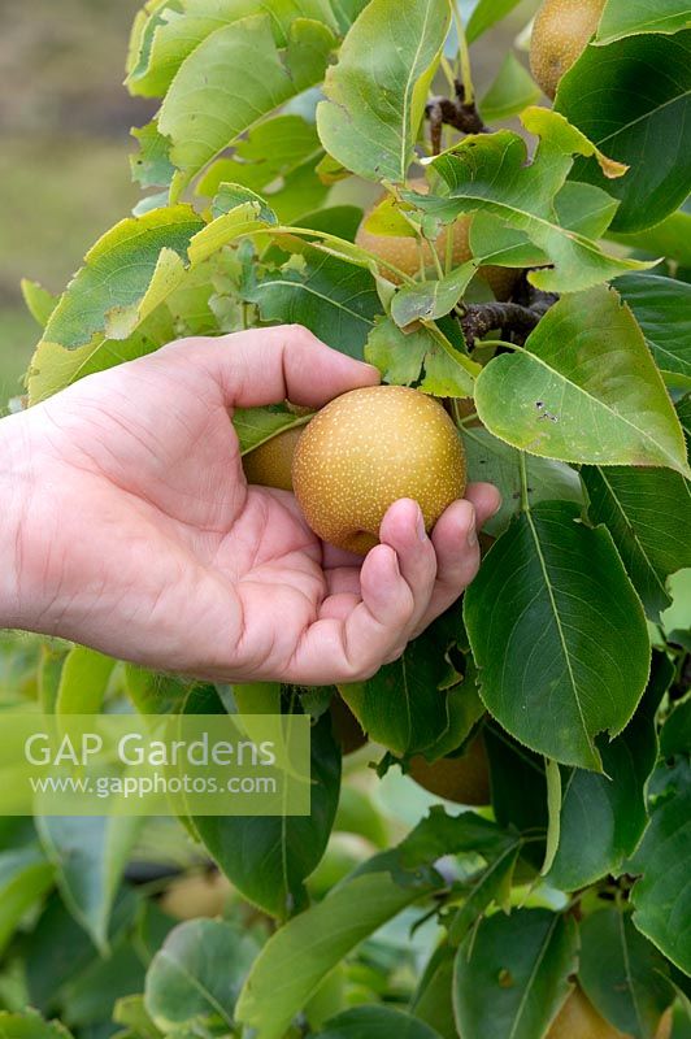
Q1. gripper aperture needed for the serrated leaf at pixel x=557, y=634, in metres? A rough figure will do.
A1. 0.06 m

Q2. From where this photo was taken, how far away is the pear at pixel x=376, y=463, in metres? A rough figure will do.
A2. 0.69 m

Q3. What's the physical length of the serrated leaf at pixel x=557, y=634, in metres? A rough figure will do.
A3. 0.10 m

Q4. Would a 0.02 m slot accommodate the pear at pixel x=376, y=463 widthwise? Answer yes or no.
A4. no

